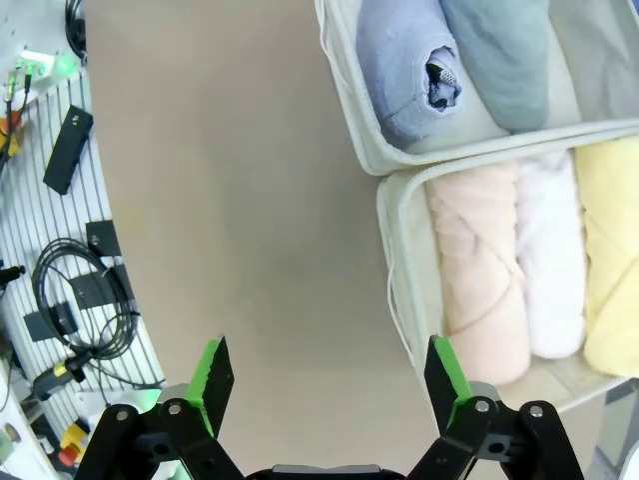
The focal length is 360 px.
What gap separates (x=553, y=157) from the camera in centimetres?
26.6

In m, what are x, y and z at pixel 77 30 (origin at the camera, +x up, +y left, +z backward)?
(0.375, 0.418, -0.440)

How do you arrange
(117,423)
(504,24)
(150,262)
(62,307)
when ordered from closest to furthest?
(117,423) < (504,24) < (150,262) < (62,307)

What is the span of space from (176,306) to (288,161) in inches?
8.20

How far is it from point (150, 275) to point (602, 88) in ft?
1.781

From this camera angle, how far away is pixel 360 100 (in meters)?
0.214

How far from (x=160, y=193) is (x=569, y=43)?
0.490 m

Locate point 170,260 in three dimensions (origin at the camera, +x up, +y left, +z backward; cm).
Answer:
(-1.3, 16.9, -38.5)

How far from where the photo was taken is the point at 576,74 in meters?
0.299

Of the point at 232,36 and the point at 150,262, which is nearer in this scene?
the point at 232,36

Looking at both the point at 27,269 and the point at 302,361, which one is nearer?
the point at 302,361

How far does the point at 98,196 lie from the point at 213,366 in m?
0.542

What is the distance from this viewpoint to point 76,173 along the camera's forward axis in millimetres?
518

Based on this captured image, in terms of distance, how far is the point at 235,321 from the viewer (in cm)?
39.4

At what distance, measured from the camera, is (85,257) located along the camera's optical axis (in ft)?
1.690

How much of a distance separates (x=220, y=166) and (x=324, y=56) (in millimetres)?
157

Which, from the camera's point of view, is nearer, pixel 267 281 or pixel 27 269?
pixel 267 281

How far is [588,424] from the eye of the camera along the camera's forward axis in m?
0.398

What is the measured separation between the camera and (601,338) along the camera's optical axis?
25.2 cm

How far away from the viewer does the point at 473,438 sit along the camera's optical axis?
0.079m

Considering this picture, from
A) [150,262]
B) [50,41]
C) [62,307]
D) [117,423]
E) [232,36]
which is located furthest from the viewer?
[62,307]

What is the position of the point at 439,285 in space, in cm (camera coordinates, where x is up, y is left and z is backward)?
(-3.8, -12.5, -36.3)

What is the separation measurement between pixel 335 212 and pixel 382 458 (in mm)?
325
